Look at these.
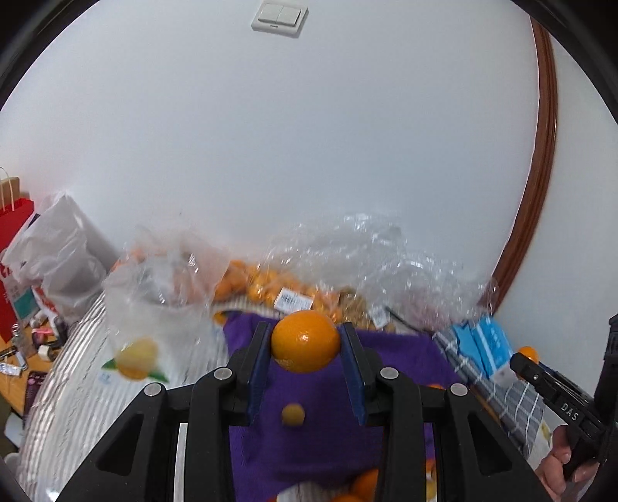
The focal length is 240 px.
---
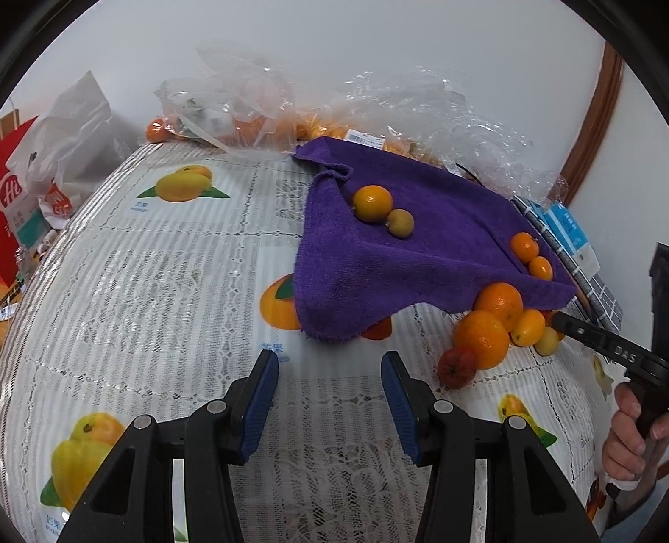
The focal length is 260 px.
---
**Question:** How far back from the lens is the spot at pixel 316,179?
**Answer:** About 19.1cm

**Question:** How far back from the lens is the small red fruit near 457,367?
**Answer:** About 12.8cm

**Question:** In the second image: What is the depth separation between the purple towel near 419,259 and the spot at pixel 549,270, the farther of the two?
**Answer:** About 8.4cm

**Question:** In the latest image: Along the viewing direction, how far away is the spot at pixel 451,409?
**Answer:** About 7.0cm

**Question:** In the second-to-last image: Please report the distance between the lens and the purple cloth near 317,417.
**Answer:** About 23.5cm

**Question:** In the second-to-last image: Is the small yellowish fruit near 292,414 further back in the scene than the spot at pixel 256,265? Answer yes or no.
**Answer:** No

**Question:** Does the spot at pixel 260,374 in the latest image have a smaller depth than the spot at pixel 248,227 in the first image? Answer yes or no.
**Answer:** Yes

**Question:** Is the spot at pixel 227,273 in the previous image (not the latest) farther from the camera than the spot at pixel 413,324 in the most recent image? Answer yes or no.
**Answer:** Yes

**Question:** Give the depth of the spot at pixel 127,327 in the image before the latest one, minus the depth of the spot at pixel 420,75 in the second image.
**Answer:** -11.2cm

